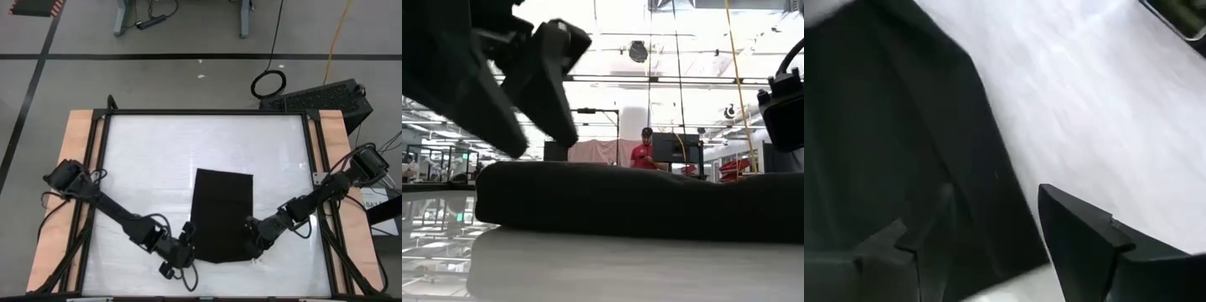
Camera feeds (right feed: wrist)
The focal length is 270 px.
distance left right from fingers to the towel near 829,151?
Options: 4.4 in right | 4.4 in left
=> 4.4 in left
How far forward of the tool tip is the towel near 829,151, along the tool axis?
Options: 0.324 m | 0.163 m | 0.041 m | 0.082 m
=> 0.082 m
